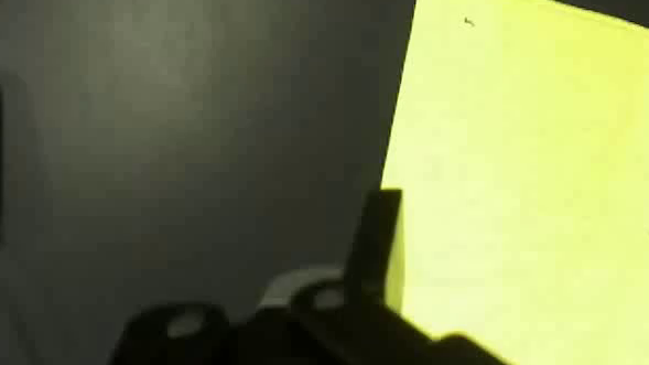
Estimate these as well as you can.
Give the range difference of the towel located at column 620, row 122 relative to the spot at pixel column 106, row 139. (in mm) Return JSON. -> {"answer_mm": -202}
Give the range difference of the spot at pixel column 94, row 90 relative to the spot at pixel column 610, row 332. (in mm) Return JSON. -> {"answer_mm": 145}
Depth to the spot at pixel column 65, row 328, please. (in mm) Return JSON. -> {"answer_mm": 882}
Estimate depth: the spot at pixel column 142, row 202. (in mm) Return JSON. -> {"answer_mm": 804}
